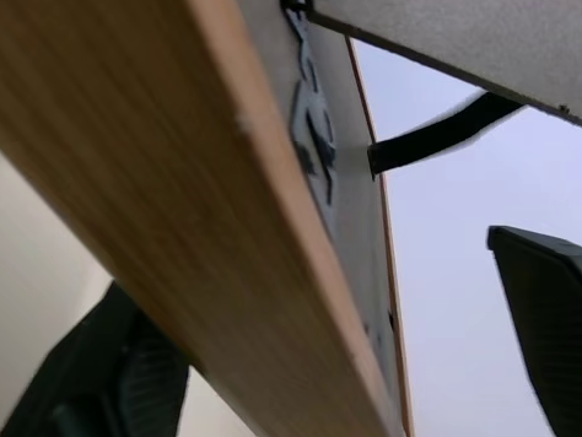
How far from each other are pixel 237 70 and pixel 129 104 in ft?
0.038

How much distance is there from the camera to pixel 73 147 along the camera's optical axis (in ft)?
0.172

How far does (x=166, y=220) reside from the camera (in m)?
0.057

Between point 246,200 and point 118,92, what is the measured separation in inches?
0.68

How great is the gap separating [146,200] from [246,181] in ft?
0.040

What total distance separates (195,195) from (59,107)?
0.65 inches

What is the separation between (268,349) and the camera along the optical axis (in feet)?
0.206

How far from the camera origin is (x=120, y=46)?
45 mm

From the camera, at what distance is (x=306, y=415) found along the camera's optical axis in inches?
2.85

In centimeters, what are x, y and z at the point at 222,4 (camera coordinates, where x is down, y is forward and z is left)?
(-2.2, 4.9, 0.7)

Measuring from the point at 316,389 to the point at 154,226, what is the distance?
32mm

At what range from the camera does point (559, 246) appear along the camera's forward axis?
0.267ft

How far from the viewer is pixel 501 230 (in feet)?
0.317

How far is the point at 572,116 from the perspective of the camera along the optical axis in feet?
0.275

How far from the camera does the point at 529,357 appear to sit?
0.279ft

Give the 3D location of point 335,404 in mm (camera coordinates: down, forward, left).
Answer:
(27, 70, -6)

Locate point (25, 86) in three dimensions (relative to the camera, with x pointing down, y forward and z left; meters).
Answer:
(-0.013, 0.048, 0.027)
